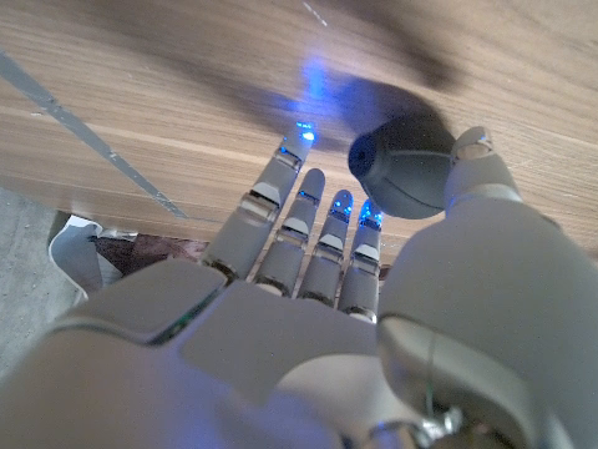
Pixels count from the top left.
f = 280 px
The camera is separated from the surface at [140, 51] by 14.7 cm.
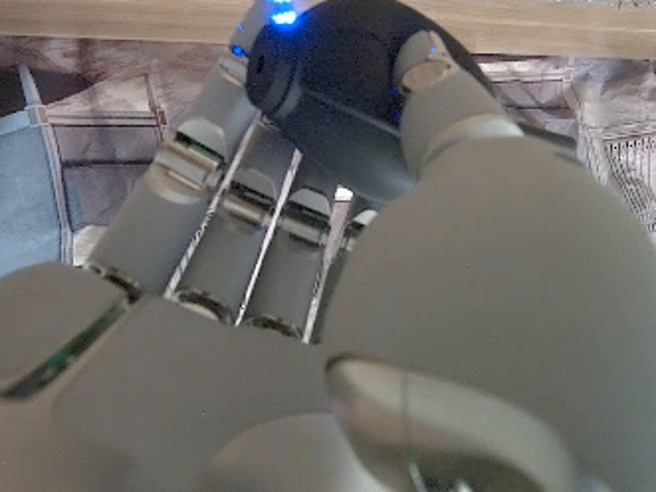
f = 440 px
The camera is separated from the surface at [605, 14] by 56.9 cm.
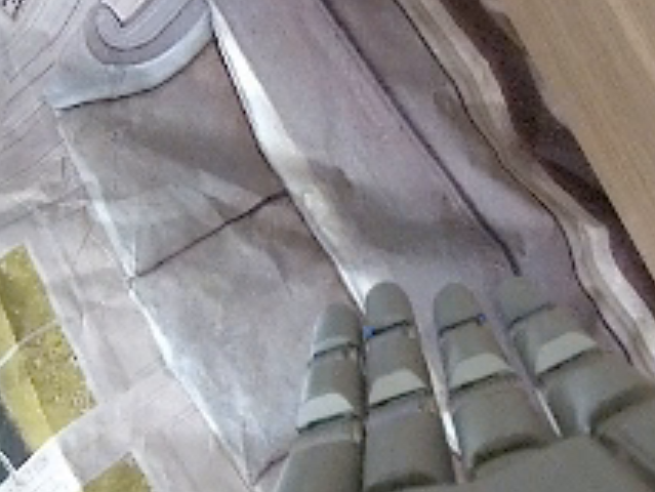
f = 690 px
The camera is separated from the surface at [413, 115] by 56.4 cm.
